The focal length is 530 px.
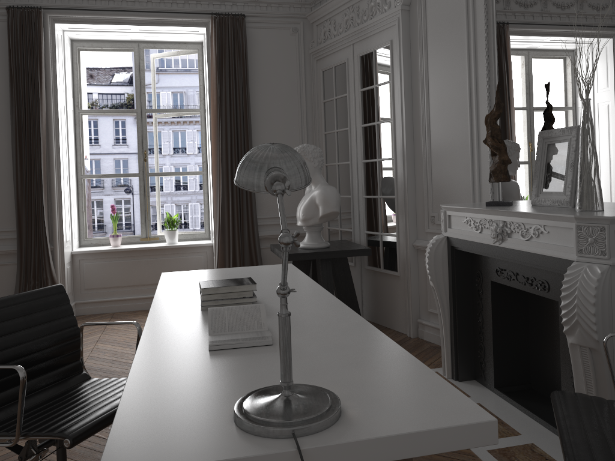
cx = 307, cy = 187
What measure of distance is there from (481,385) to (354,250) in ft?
4.90

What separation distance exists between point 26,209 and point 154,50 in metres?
4.54

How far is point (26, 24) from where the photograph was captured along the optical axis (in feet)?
16.8

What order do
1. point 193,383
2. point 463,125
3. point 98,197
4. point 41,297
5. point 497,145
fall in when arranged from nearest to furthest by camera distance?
point 193,383 → point 41,297 → point 497,145 → point 463,125 → point 98,197

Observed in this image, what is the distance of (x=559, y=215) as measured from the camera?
238cm

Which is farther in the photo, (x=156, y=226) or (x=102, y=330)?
(x=156, y=226)

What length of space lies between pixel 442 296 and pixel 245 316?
183cm

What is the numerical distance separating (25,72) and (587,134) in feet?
16.1

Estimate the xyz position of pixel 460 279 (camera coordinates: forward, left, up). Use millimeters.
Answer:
(3424, -990, -594)

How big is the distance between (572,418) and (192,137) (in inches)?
316

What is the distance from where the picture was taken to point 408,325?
445 cm

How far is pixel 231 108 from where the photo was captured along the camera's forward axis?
18.3 feet

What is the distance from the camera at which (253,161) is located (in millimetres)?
1470

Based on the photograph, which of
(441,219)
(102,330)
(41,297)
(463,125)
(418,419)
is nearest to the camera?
(418,419)

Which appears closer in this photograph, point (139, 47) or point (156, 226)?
point (139, 47)

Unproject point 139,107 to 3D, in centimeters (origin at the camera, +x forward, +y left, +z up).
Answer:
(609, 193, 92)

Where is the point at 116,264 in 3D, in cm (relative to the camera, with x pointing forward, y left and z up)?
(575, 206, -83)

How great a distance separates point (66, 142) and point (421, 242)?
3.81m

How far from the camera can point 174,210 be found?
899cm

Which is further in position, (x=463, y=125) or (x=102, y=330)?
(x=102, y=330)

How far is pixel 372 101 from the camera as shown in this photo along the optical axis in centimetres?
483

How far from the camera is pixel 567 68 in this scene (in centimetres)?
287

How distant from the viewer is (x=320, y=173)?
469 centimetres
